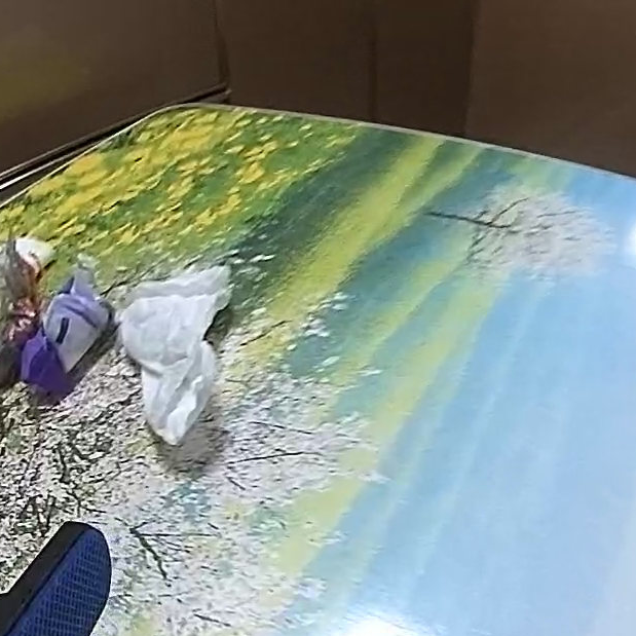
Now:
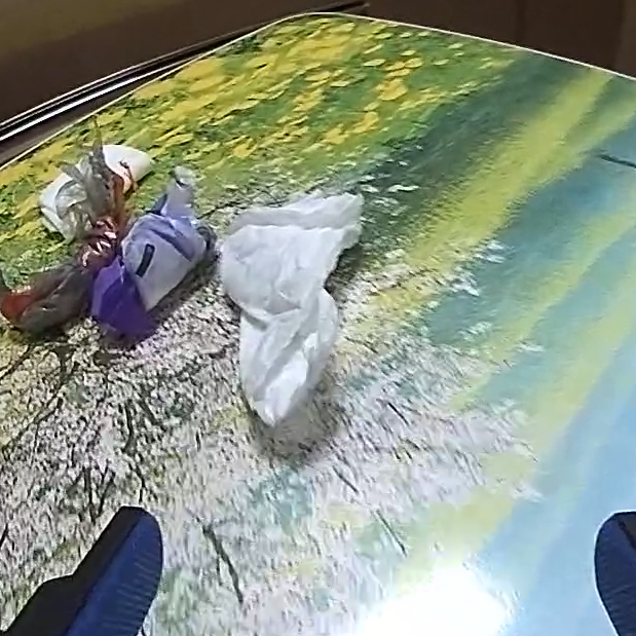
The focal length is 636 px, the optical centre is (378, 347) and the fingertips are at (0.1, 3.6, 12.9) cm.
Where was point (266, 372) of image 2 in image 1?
[165, 406]
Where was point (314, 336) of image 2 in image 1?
[200, 377]
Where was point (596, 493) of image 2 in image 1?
[427, 477]
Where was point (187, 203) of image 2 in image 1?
[90, 284]
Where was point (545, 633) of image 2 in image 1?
[397, 576]
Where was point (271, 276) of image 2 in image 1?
[162, 336]
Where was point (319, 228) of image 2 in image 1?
[196, 296]
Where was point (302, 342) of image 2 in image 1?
[191, 383]
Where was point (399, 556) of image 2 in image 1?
[280, 531]
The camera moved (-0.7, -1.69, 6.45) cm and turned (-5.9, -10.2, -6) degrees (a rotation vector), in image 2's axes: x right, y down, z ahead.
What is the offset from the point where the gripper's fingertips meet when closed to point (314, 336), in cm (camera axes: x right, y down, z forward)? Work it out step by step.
In image 1: (200, 377)
Lens distortion: small
Without the rotation = (200, 377) rotated by (5.9, 10.2, 6) degrees = (318, 299)
Disparity in y = 299 - 336 = -37 px
Pixels from centre = 299 - 347 = -48 px
Depth = (focal length * move down - pixels from centre * move ahead) / disparity = (636 * (-1.69) - (-48) * 6.45) / (-37) = (-1074.84 - (-309.6)) / (-37) = -765.24 / (-37) = 20.7 cm
Right of the camera = (x - centre x) * depth / focal length = (314 - 378) * 20.7 / 636 = -2.1 cm
Down from the camera = (y - centre y) * depth / focal length = (336 - 347) * 20.7 / 636 = -0.4 cm
Offset = (right, down, depth) - fingertips = (-2.1, -0.4, 20.7) - (0.1, 3.6, 12.9) = (-2.2, -4.0, 7.8) cm
Between the fingers? no
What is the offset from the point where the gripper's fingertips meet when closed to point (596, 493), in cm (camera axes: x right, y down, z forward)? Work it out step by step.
In image 1: (427, 477)
Lens distortion: too large to triangulate
Depth: about 18.8 cm
Right of the camera: about 6.8 cm
Down from the camera: about 4.6 cm
Offset = (right, down, depth) - fingertips = (6.8, 4.6, 18.8) - (0.1, 3.6, 12.9) = (6.7, 1.0, 5.9) cm
Between the fingers? no
